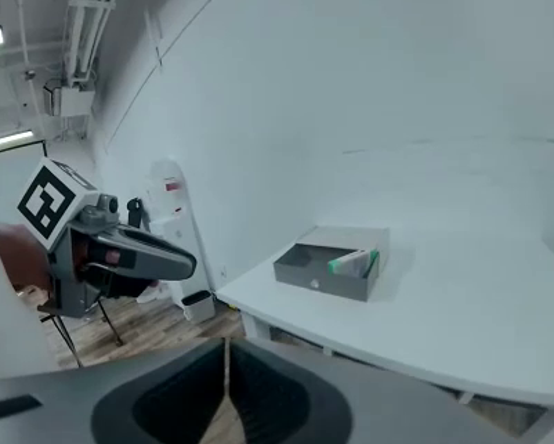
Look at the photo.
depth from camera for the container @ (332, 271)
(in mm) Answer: approximately 459 millimeters
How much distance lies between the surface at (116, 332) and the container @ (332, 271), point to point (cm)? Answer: approximately 172.0 centimeters
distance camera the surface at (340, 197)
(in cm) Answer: approximately 87.3 centimeters
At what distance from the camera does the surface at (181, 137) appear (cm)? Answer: approximately 140.1 centimeters
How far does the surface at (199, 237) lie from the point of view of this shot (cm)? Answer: approximately 160.5 centimeters
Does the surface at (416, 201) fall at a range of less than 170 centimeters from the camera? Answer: yes
